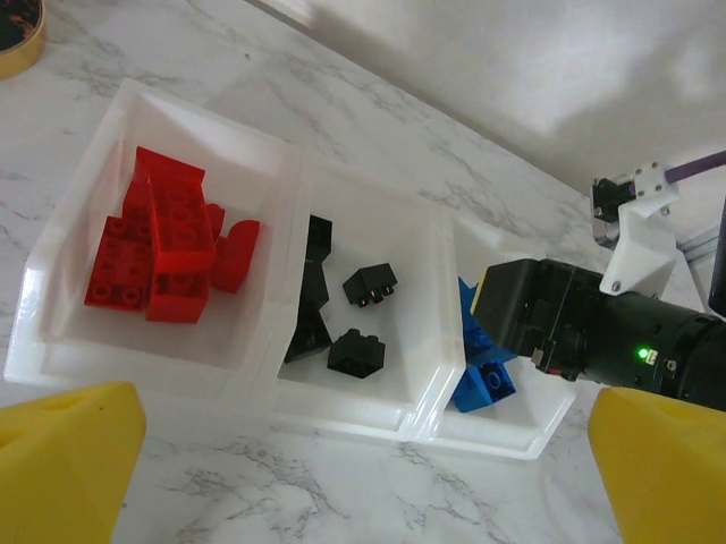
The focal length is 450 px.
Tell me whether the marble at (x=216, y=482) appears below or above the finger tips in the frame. below
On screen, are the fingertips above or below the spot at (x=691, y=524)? above
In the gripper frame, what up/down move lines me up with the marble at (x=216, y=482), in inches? down by 6.7
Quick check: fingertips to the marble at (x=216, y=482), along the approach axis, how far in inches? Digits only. 3.9
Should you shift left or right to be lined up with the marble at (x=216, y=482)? left
